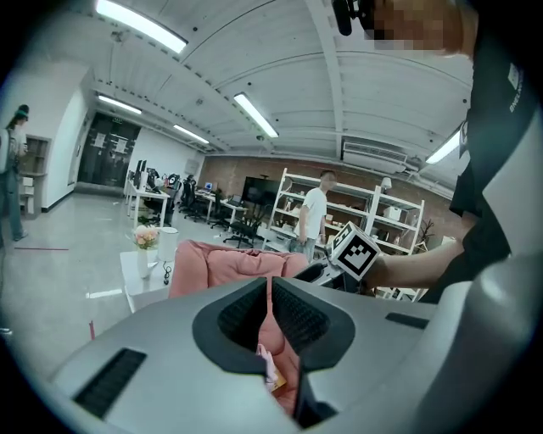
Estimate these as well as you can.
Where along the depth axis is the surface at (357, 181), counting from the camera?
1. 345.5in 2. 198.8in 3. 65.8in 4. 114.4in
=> 4
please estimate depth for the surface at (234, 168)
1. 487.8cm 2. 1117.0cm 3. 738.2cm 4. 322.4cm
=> 1
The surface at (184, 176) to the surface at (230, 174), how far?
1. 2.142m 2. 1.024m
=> 1
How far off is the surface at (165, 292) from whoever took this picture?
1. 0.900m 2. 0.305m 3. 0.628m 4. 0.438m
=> 3
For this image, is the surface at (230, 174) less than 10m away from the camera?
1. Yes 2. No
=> 1
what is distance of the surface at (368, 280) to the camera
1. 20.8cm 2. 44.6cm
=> 1
